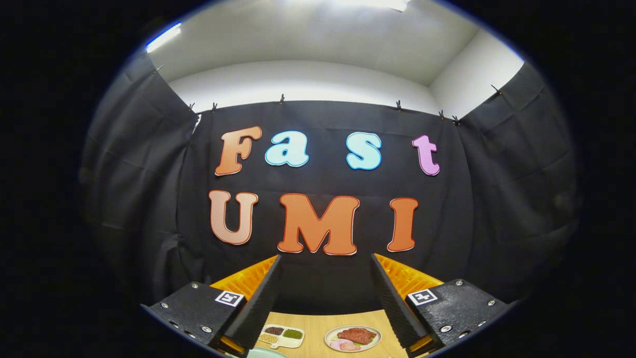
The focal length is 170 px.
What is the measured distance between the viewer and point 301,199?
77.3 cm

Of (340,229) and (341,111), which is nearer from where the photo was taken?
(340,229)

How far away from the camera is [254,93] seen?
1.417 metres

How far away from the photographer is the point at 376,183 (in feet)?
2.590

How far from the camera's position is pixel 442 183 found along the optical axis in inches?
30.45

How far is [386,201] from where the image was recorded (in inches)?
29.79

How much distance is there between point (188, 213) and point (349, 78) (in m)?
2.065

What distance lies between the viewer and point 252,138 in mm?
916

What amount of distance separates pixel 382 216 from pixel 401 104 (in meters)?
0.956

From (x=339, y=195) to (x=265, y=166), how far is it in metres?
0.405

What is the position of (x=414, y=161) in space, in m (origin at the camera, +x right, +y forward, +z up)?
(0.522, 0.823, 0.117)

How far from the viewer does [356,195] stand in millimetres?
773

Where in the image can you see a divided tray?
[282,335]

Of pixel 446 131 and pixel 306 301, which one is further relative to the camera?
pixel 446 131

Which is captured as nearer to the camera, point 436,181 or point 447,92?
point 436,181

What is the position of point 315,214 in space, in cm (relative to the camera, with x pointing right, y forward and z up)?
(-1.2, 75.0, -17.9)

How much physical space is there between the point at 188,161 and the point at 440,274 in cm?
169.7

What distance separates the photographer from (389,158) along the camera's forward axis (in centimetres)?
83.0
